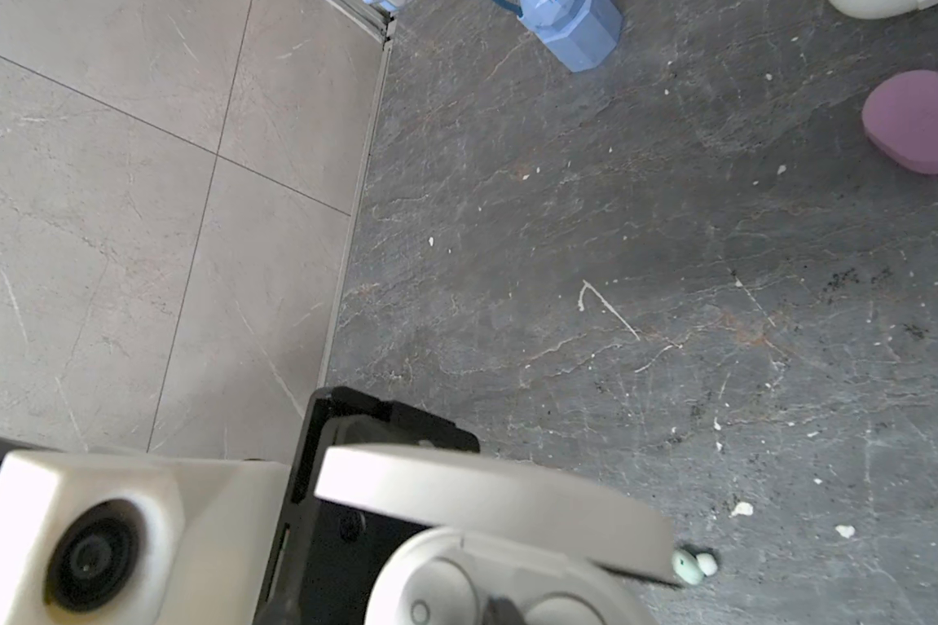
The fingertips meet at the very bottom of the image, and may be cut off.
- How far left/right must the TCP travel to sit in line with the white earbud at [434, 613]? Use a full sentence.
- The side offset from the fingertips to the white earbud at [434, 613] works out to 8 millimetres to the right.
